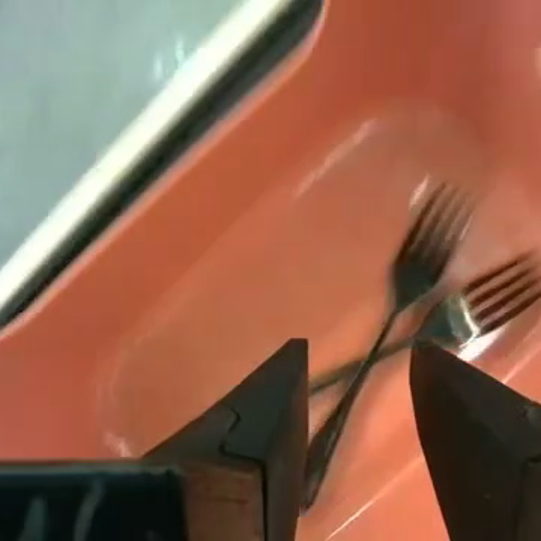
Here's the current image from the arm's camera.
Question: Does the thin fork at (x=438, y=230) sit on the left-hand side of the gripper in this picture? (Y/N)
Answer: N

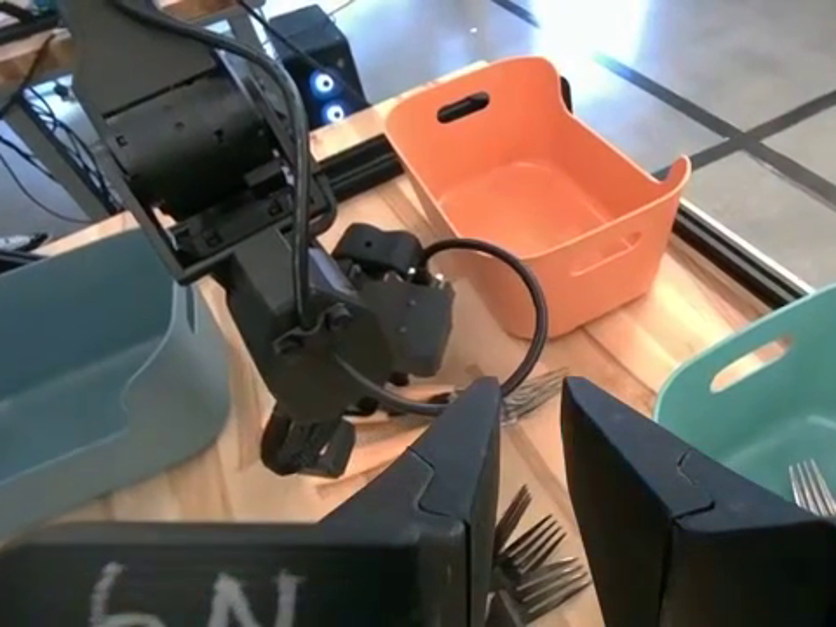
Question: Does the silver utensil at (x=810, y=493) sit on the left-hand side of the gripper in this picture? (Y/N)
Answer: N

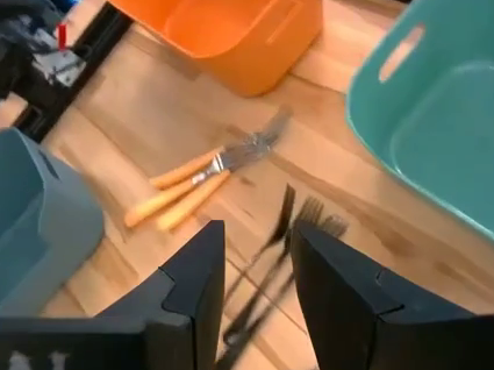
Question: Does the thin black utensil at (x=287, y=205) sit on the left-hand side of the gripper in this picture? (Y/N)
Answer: N

